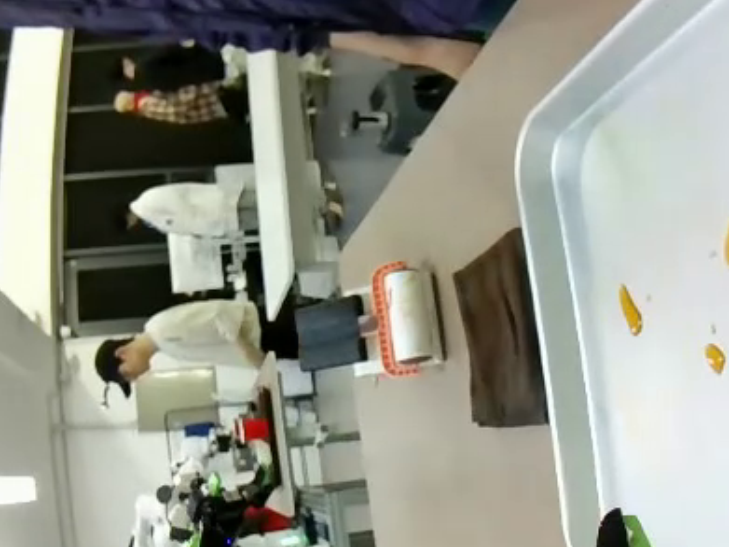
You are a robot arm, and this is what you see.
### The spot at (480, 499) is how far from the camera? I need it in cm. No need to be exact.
71 cm

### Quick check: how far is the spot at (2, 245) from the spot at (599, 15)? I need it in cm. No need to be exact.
644 cm

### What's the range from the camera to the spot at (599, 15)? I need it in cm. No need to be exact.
45 cm

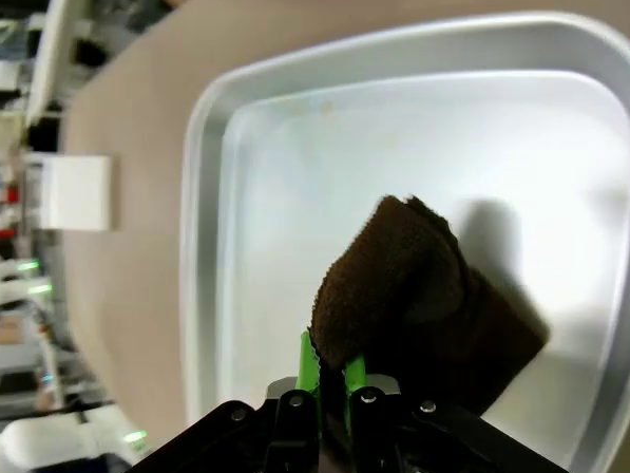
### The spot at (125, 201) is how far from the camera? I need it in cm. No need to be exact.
47 cm

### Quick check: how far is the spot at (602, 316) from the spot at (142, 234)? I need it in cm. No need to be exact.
45 cm

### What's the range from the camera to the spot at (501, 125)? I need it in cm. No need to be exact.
16 cm

